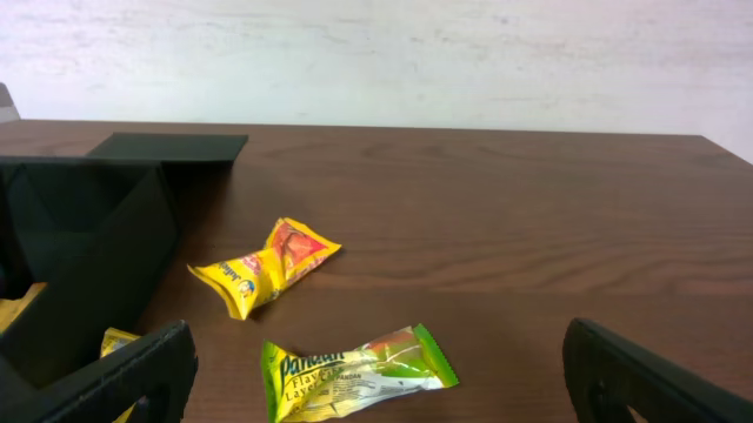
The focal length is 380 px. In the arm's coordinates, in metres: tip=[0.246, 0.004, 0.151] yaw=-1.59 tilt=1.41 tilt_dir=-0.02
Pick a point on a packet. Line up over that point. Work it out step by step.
Packet: pixel (327, 385)
Spot straight below the gripper: below the picture
Error right in the picture ≈ -0.026 m
Error up in the picture ≈ 0.075 m
Picture right, in the arm's axes = (cos(yaw), sin(yaw)) = (cos(-1.59), sin(-1.59)) = (-0.019, -1.000)
Picture up, in the arm's axes = (-sin(yaw), cos(yaw)) = (1.000, -0.019)
Move = error right * picture right + error up * picture up = -0.026 * (-0.019, -1.000) + 0.075 * (1.000, -0.019) = (0.075, 0.025) m
New position = tip + move = (0.246, 0.004) + (0.075, 0.025) = (0.321, 0.029) m
Distance to move = sqrt(0.075^2 + 0.025^2) = 0.079 m
Lined up before the move (within 0.02 m)? 0.079 >= 0.02, so no
